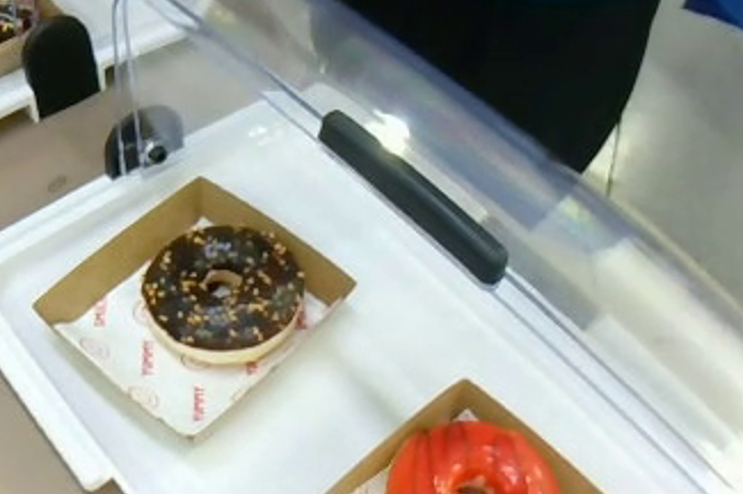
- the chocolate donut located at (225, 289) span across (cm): 9.3
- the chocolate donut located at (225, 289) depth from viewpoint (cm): 47.8
